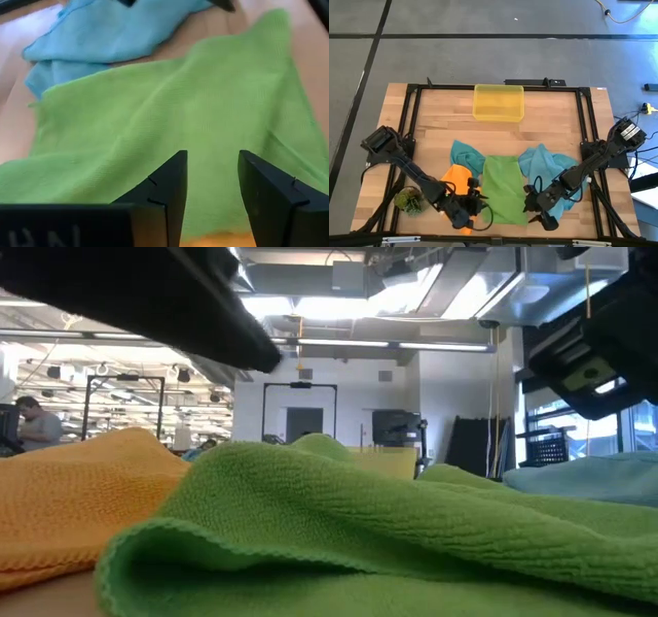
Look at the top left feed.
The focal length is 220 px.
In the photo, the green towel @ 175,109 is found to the left of the gripper.
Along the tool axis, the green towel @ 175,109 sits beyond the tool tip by 0.117 m.
